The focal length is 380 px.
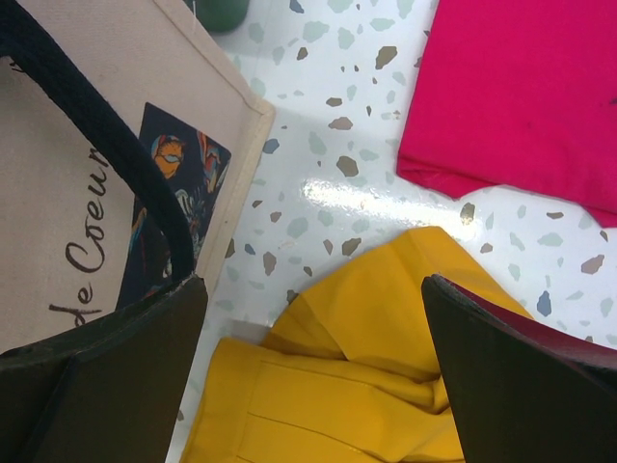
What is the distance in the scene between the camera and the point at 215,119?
24.5cm

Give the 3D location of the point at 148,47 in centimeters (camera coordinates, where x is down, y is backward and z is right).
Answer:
(-8.0, -15.9, -7.1)

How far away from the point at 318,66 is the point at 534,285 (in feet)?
0.887

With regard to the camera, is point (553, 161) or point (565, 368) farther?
point (553, 161)

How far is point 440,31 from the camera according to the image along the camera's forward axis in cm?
31.6

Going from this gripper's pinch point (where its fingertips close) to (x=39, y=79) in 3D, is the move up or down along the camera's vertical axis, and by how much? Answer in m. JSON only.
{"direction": "up", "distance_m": 0.055}

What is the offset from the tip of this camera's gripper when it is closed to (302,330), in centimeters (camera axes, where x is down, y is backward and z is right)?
(6.2, -17.6, -1.0)

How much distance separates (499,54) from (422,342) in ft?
0.807

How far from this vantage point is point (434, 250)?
0.306 meters

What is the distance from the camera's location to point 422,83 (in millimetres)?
319

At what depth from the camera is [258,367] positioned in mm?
298

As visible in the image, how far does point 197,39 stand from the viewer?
196 mm

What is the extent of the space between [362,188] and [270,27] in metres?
0.167

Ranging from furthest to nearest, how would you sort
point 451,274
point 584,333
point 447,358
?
point 584,333, point 451,274, point 447,358

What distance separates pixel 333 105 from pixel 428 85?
0.083m

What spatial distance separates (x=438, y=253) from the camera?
306mm

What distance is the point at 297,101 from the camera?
0.337 meters

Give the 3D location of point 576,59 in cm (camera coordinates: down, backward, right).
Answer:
(-14.6, -30.8, 21.5)

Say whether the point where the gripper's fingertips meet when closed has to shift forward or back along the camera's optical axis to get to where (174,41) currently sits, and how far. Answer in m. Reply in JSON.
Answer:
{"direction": "forward", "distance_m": 0.027}

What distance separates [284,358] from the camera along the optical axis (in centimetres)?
30.4

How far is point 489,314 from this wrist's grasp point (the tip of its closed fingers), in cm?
6.9

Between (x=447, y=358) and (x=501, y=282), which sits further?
(x=501, y=282)

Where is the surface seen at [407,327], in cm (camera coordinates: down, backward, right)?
(7.1, -30.0, 7.2)

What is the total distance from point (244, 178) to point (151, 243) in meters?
0.171

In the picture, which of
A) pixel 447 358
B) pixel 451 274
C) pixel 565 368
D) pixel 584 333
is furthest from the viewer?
pixel 584 333

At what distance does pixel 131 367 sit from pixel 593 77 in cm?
38.4

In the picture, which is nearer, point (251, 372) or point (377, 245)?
point (251, 372)
